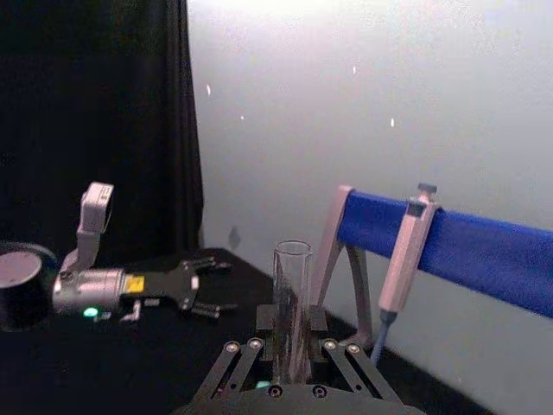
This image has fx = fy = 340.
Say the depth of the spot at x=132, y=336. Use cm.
57.1 cm

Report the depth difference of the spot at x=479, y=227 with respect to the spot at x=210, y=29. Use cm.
-57.7 cm

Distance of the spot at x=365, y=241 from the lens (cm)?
42.0 cm

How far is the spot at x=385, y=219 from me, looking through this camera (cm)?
40.2 cm

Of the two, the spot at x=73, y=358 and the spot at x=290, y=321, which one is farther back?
The spot at x=73, y=358

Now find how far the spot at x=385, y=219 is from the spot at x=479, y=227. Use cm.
10.3 cm

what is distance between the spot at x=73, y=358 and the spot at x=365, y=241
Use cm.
47.0 cm

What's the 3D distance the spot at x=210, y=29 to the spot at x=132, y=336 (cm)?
76.7 cm

